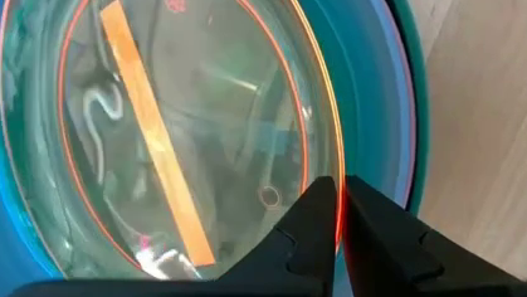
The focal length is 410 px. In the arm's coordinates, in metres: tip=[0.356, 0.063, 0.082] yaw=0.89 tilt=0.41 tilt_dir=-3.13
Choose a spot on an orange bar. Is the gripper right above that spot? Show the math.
Orange bar: pixel (113, 18)
Spot straight below the gripper: (351, 184)
Gap right in the picture ≈ -0.088 m
Gap up in the picture ≈ 0.060 m
Picture right, in the arm's axes = (cos(yaw), sin(yaw)) = (cos(0.89), sin(0.89)) = (0.629, 0.777)
Picture up, in the arm's axes = (-sin(yaw), cos(yaw)) = (-0.777, 0.629)
Move = gap right × picture right + gap up × picture up = -0.088 × (0.629, 0.777) + 0.060 × (-0.777, 0.629) = (-0.102, -0.031) m
Goal = tip + move = (0.356, 0.063) + (-0.102, -0.031) = (0.254, 0.032) m
Length of the move = √((-0.102)² + (-0.031)²) = 0.107 m
Lined up (within 0.02 m)? 0.107 ≥ 0.02, so no
